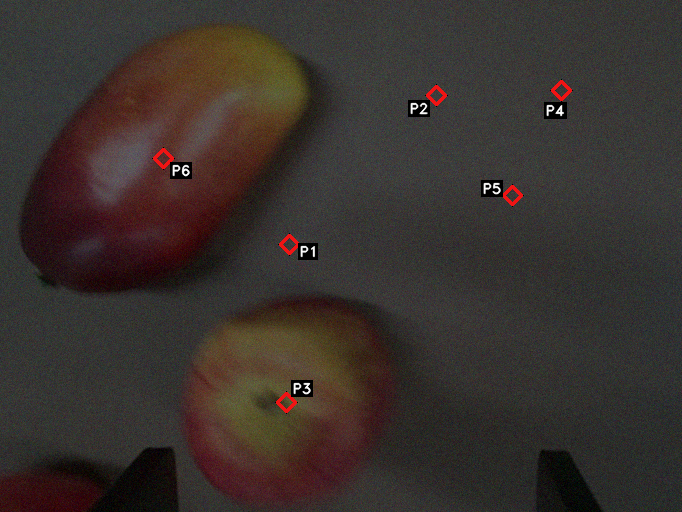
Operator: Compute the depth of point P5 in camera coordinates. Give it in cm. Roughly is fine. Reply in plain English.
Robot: I'd estimate 25 cm.
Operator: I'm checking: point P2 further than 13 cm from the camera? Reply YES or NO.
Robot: YES.
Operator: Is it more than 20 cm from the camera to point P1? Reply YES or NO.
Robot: YES.
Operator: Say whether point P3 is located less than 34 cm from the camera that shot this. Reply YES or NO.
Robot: YES.
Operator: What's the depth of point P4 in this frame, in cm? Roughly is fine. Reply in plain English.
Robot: It's about 24 cm away.
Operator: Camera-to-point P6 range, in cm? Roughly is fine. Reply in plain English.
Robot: Looks like 21 cm.
